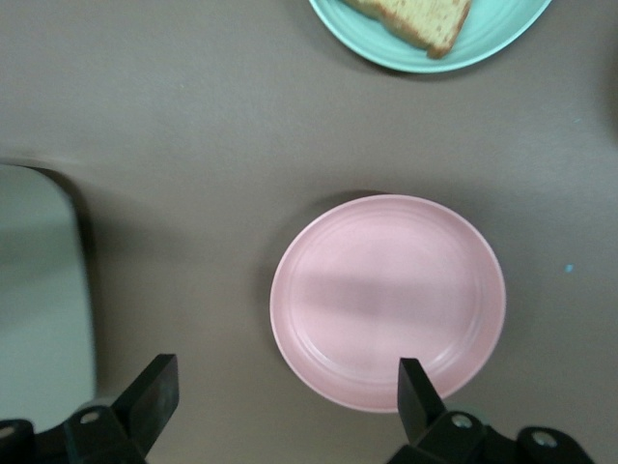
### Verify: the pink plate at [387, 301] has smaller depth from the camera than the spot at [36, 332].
no

